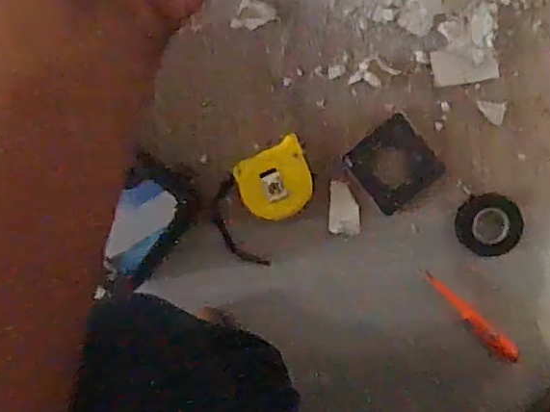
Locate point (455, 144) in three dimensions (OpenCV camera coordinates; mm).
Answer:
(196, -67, 598)

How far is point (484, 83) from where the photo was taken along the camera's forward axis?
0.59 metres

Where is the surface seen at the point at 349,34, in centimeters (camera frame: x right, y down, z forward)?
(8.0, -18.5, 59.5)

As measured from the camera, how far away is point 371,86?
60.0 centimetres

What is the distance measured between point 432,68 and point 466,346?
0.986 feet

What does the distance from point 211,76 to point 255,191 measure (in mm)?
132

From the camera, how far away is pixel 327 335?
1.961 ft

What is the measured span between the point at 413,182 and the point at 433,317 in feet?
0.49

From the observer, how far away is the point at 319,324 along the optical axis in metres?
0.60

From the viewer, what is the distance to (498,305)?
605 millimetres

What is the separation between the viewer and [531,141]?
59.1 cm

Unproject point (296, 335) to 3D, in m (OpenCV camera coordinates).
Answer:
(0.023, 0.140, 0.598)

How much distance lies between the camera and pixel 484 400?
587mm

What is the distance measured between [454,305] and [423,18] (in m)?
0.31

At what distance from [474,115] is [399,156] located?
0.09 meters

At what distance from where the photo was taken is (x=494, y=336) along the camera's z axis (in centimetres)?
59.4

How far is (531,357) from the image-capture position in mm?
607

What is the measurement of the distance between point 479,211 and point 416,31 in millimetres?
204
